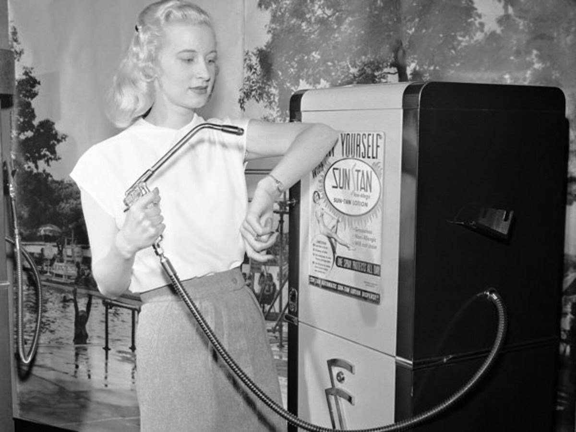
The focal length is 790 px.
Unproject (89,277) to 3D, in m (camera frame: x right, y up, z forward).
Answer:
(-0.86, -0.26, 3.40)

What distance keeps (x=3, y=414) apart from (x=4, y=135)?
122 cm

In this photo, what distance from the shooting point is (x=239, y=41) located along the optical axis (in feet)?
9.36

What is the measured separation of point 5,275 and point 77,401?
908mm

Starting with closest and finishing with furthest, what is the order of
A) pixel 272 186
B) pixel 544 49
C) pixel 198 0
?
pixel 272 186 < pixel 544 49 < pixel 198 0

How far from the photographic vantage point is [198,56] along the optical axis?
178 centimetres

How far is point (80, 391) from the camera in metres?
3.47

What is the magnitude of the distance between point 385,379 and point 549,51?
1.03m

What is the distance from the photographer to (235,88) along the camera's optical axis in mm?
2881

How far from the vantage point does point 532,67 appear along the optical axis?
2.24m

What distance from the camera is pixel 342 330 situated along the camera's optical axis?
2.04 metres

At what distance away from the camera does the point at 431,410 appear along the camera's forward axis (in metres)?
1.78

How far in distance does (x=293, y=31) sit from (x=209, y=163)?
1.02m

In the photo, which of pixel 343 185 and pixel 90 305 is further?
pixel 90 305

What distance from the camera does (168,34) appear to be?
177 centimetres

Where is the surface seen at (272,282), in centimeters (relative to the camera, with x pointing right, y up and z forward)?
(-6, -25, 293)

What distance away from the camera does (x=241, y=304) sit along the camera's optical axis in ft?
6.14

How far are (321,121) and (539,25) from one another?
703 mm

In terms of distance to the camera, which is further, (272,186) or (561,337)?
(561,337)

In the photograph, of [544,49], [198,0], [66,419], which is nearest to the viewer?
[544,49]

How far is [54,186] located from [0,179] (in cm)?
69

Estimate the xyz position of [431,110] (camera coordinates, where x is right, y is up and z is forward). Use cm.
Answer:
(32, 24, 177)
